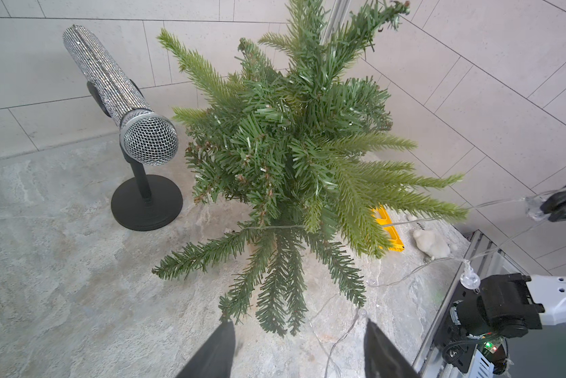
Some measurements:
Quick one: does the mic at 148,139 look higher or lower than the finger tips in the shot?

higher

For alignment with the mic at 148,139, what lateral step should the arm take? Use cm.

14.9 left

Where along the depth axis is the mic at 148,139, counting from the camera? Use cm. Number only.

22.3

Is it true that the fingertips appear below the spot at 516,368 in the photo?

no

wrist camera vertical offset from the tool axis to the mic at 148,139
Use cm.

3.6 up

